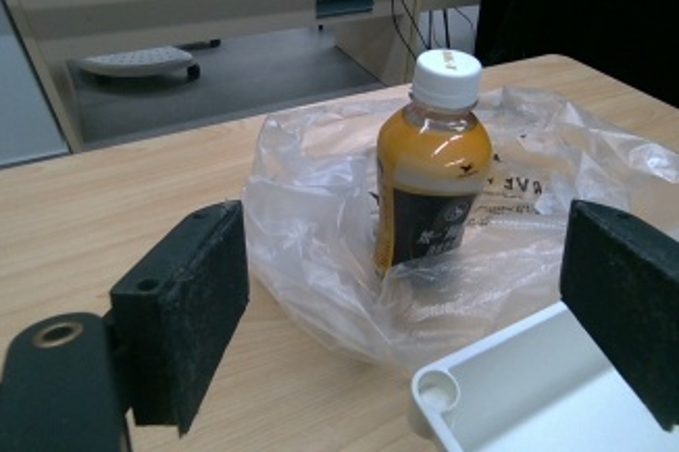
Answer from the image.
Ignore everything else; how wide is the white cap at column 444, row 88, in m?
It measures about 0.029 metres.
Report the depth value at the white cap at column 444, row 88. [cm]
About 19.6 centimetres.
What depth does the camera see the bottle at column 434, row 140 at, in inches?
The bottle at column 434, row 140 sits about 8.2 inches away.
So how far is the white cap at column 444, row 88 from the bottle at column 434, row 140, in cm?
They're about 2.4 centimetres apart.
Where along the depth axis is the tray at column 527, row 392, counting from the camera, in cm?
It's about 23.8 centimetres away.
